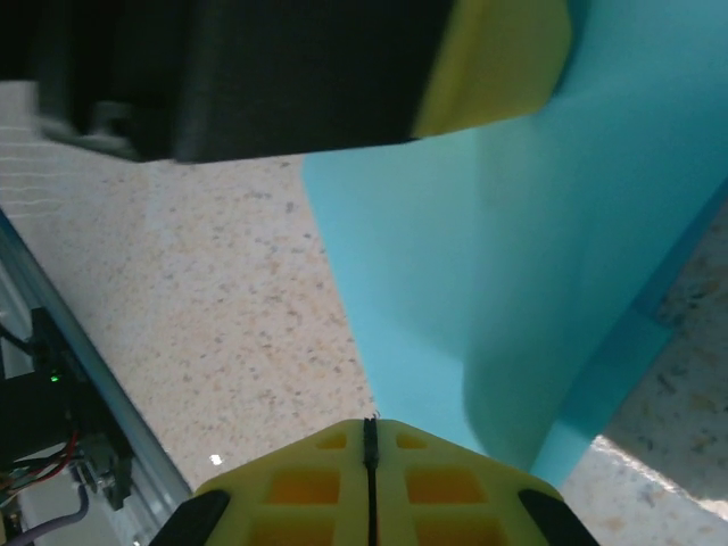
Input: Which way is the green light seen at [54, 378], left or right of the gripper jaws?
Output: Left.
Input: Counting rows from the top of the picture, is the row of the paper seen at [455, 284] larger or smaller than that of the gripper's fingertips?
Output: Smaller.
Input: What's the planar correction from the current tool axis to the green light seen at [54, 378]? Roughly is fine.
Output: Left by 25 centimeters; down by 16 centimeters.
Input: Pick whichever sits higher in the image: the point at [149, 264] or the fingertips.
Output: The point at [149, 264].
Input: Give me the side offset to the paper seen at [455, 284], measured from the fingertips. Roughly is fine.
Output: Right by 2 centimeters.
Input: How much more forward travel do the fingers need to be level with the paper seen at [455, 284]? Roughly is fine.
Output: 3 centimeters.
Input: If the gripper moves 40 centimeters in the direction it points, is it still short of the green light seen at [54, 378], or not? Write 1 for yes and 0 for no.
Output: 0
